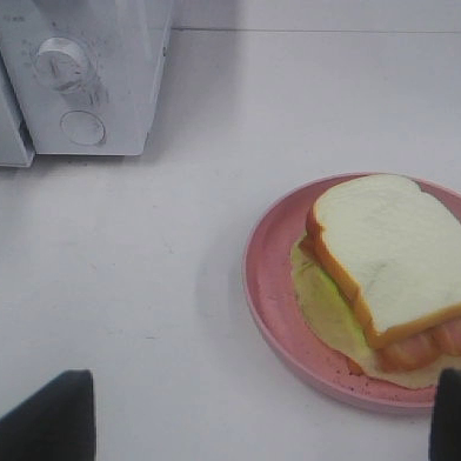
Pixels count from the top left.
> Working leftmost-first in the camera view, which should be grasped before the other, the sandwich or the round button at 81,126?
The round button
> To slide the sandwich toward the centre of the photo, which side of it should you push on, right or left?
Right
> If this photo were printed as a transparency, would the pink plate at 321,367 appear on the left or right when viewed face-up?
Right
